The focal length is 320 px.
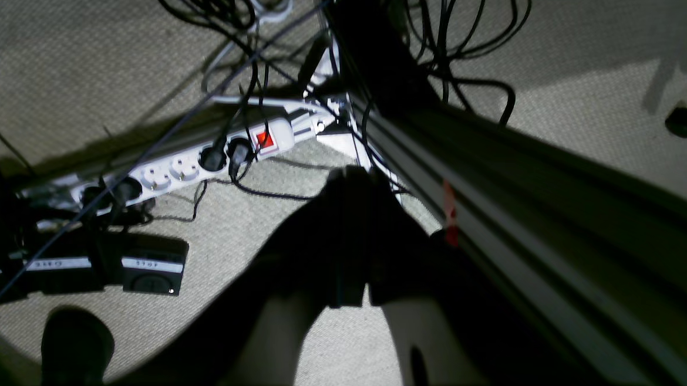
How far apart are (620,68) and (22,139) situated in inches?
31.27

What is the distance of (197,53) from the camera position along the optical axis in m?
0.362

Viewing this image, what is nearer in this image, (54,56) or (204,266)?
(54,56)

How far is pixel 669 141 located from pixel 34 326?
3.543 ft

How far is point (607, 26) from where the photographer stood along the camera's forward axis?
41.7cm

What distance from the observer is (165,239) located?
458mm

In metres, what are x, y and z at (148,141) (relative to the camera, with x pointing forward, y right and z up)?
(0.400, -0.240, 0.064)

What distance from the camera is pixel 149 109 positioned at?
1.257 ft

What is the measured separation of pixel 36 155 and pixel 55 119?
0.187 feet

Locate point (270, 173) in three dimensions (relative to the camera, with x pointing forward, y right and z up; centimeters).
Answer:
(44.9, -10.1, 2.7)

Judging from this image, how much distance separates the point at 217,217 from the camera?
0.461 m

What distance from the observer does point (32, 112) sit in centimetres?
36.7

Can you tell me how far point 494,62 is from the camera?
1.375 ft

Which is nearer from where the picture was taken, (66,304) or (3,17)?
(3,17)

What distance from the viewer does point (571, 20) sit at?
0.407 m

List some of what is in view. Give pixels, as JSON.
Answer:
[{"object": "white power strip", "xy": [195, 158]}, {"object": "aluminium frame rail", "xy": [497, 216]}]

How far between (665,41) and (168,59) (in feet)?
2.193
